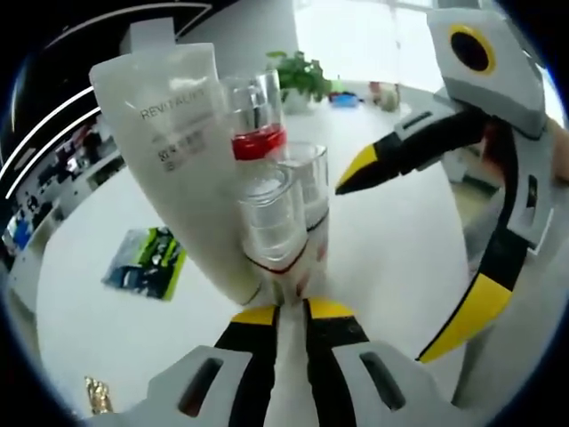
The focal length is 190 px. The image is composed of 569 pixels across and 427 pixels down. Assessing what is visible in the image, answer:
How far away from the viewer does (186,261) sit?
199 mm

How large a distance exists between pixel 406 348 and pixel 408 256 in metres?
0.100

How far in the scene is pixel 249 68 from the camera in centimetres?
204.9

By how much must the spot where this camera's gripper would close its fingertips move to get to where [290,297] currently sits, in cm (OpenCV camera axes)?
(0.3, 0.1, -1.8)

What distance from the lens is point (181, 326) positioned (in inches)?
5.35

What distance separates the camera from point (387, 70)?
56.23 inches

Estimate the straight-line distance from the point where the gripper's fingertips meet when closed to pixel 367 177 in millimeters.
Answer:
99

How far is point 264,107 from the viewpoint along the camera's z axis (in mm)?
98

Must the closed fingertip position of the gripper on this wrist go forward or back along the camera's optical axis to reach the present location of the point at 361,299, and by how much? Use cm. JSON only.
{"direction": "forward", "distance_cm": 2.2}

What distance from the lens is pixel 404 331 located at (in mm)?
113

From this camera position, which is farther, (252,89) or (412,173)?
(412,173)

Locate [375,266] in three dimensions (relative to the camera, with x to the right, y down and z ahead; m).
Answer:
(0.087, 0.054, 0.171)

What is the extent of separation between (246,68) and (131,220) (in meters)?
2.737

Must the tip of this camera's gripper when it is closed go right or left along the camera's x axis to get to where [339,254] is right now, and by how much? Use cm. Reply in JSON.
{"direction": "right", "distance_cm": 5.5}

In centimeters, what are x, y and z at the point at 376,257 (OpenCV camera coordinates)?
(9.1, 4.6, 17.8)

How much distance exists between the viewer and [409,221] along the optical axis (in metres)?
0.209

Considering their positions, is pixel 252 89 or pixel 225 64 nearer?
pixel 252 89

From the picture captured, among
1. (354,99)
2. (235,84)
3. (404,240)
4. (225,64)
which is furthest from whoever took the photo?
(225,64)

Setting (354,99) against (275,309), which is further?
(354,99)

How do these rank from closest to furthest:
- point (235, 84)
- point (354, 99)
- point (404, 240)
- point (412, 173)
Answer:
point (235, 84) < point (404, 240) < point (412, 173) < point (354, 99)

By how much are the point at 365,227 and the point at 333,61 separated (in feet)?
7.576

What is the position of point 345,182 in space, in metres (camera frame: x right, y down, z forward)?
(0.045, -0.024, 0.143)

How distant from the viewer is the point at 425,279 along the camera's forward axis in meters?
0.145

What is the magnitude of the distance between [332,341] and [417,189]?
29.4 cm

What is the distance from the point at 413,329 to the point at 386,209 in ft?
0.531

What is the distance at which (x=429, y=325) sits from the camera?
4.28 inches
